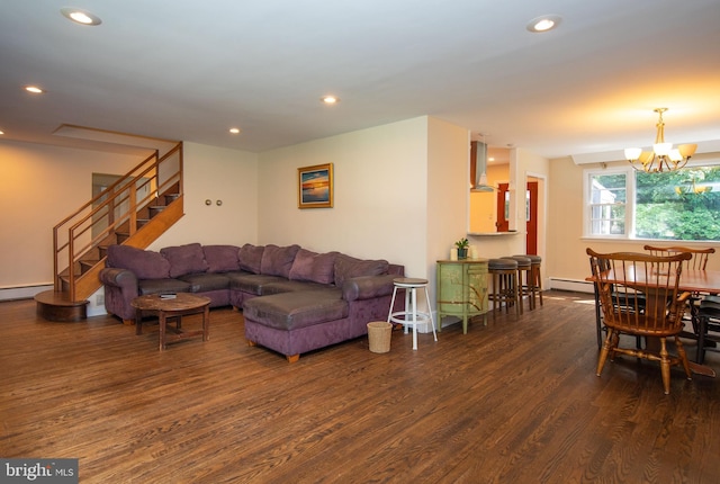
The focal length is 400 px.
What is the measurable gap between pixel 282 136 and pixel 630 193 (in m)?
5.69

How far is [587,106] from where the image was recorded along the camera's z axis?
4.11 metres

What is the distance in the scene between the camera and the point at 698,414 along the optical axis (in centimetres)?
256

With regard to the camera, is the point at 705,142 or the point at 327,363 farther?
the point at 705,142

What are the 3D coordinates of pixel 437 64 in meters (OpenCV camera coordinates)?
(0.59, -1.35, 3.06)

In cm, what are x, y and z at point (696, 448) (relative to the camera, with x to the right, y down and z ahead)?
(183, 112, 218)

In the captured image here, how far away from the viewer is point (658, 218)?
6441 mm

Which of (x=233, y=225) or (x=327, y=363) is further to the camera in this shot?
(x=233, y=225)

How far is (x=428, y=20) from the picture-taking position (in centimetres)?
239

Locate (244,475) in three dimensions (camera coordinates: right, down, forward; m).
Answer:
(-0.56, 1.13, 1.95)

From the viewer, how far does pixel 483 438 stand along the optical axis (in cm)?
229

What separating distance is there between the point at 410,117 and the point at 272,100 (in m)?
1.56

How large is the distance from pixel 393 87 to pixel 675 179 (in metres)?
5.39

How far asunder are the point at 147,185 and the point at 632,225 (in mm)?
8555

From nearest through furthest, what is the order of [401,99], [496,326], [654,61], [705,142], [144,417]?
[144,417]
[654,61]
[401,99]
[496,326]
[705,142]

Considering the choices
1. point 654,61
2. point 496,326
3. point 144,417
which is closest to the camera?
point 144,417

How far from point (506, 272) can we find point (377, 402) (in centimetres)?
317

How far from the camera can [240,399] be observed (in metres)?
2.80

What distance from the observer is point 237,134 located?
557 cm

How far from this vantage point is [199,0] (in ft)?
7.20

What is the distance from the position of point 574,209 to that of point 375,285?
4.93 m

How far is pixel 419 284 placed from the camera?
13.3 ft

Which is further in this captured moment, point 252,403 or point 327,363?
point 327,363
